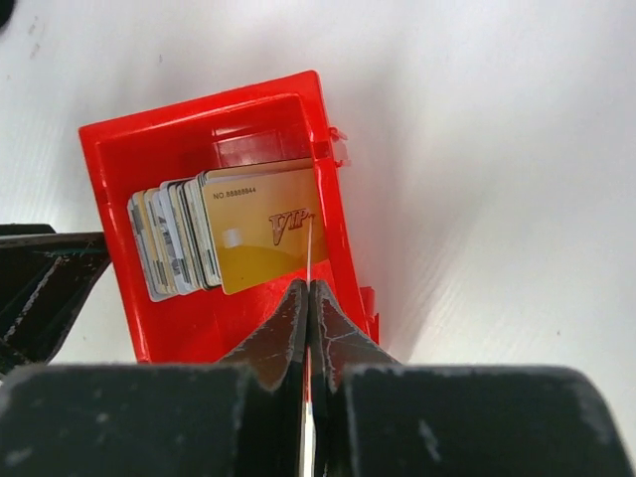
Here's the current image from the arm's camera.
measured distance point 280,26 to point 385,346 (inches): 8
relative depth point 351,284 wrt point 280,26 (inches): -2
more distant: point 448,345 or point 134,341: point 448,345
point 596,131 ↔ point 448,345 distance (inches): 6
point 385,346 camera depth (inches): 11
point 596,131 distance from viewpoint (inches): 9
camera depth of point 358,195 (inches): 10
